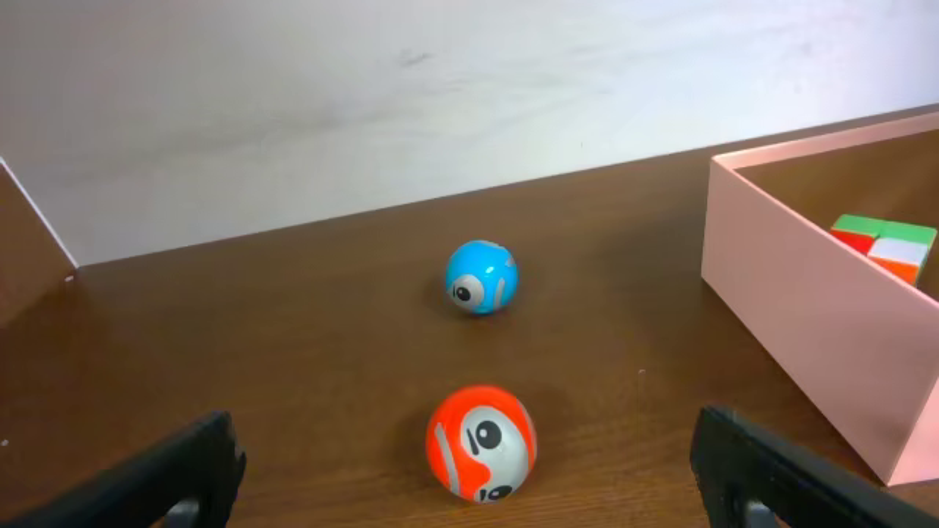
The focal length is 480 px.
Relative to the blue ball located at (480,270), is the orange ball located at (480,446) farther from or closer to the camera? Closer
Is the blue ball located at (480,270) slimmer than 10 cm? Yes
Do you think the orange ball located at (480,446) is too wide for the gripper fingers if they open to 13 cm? No
